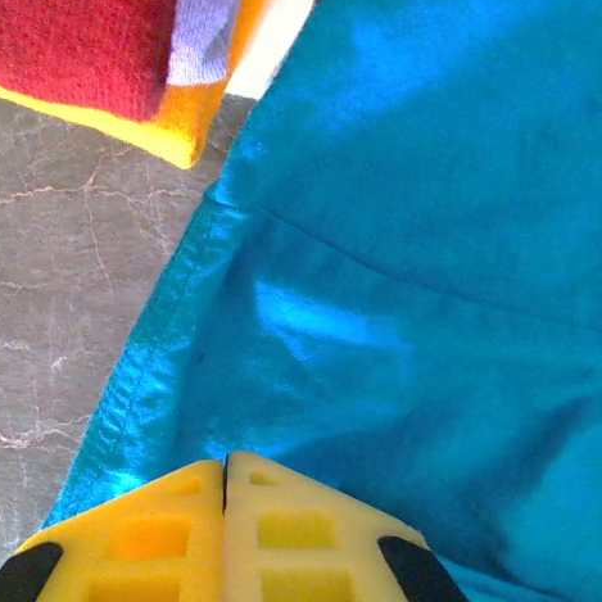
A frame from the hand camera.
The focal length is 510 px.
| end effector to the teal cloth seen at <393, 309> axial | 1.6 in |
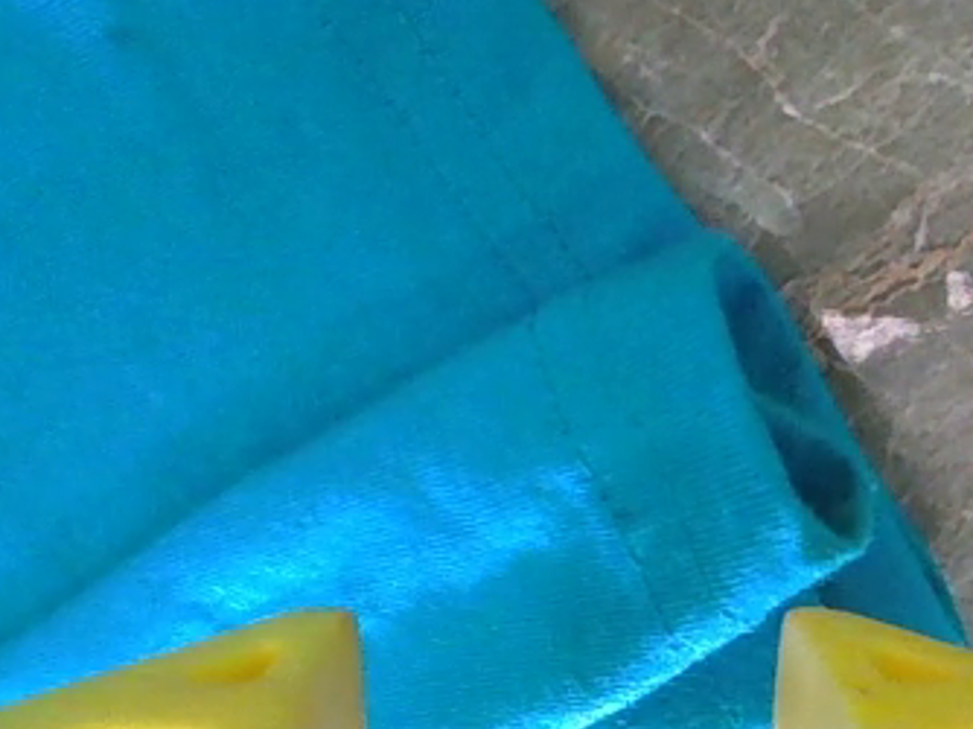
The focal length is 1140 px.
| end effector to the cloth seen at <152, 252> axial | 1.8 in |
